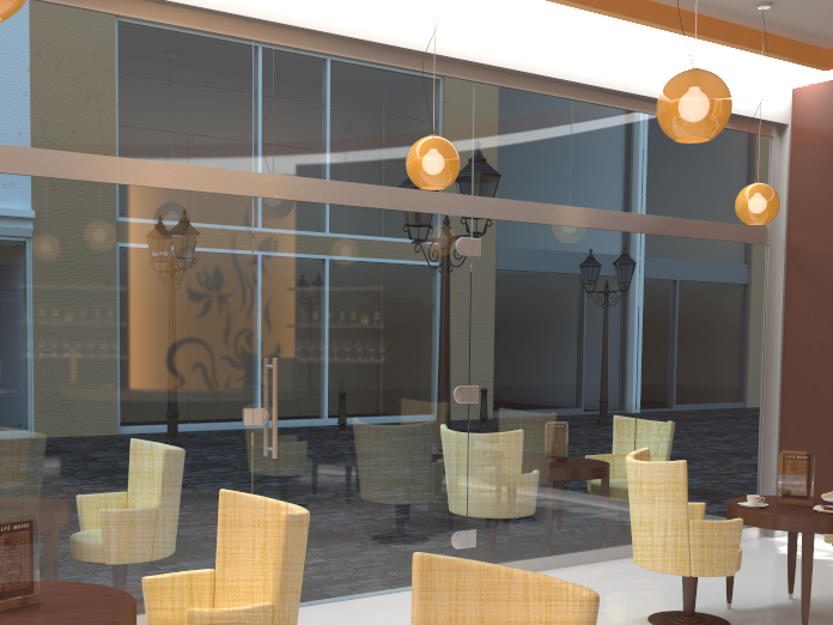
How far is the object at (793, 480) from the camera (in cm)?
655.9
